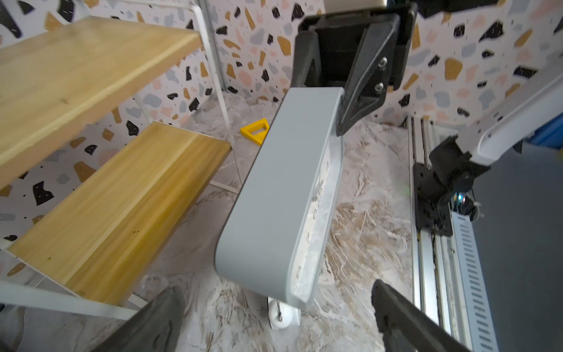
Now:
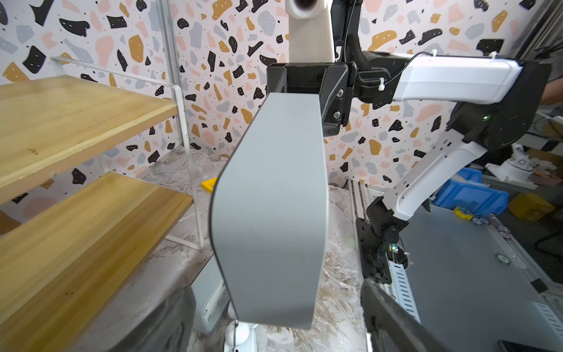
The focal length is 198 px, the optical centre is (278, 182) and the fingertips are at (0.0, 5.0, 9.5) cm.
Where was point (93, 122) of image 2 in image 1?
[118, 64]
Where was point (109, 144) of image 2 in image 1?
[133, 88]
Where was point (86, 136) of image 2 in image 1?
[111, 80]
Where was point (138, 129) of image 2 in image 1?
[162, 67]
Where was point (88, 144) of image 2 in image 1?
[112, 89]
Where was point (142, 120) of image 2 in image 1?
[164, 56]
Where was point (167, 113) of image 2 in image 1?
[190, 46]
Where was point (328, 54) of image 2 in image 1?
out of view
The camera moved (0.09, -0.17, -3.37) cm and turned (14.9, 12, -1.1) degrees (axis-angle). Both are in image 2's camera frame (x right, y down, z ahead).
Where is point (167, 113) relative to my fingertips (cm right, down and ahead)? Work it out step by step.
Match in image 1: (190, 46)
Lens distortion: small, but non-square pixels can throw off triangulation
Depth ≈ 26.8 cm
Right of the camera ≈ -15.0 cm
Down from the camera ≈ -8.8 cm
From the fingertips = (right, down, depth) − fingertips = (-15.0, -8.8, 26.8) − (0.0, 5.0, 9.5) = (-15.0, -13.8, 17.3) cm
Between the fingers? no
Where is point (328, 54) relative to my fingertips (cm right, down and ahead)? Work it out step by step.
Match in image 1: out of view, so can't triangulate
Depth ≈ 22.9 cm
Right of the camera ≈ 5.8 cm
Down from the camera ≈ -14.0 cm
From the fingertips = (right, down, depth) − fingertips = (5.8, -14.0, 22.9) − (0.0, 5.0, 9.5) = (5.8, -19.0, 13.4) cm
Between the fingers? no
